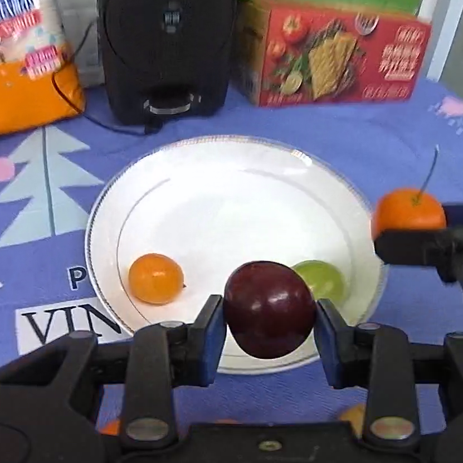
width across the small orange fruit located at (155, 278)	3 cm.
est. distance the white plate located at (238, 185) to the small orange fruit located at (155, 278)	12 cm.
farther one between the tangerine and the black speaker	The black speaker.
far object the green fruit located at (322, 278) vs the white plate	The white plate.
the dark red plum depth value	13 cm.
